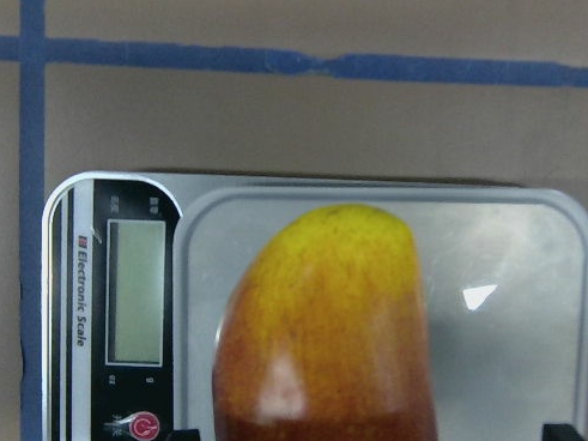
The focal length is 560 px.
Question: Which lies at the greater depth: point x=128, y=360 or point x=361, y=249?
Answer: Point x=128, y=360

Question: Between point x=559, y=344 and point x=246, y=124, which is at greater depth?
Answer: Point x=246, y=124

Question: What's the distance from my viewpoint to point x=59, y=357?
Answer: 21.4 cm

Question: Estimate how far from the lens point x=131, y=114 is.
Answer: 23.0 cm

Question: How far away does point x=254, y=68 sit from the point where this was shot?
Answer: 22.7 cm

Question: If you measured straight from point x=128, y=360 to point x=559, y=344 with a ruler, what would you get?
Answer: 15.8 cm

